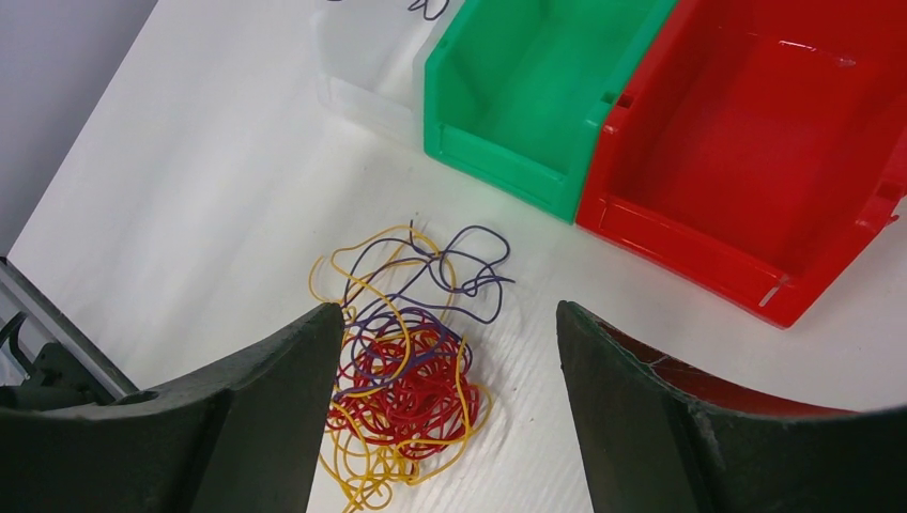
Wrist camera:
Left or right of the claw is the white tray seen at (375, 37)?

left

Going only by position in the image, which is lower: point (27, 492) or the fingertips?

point (27, 492)

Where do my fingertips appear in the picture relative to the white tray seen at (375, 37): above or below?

below

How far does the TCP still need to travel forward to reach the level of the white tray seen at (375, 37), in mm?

316 mm

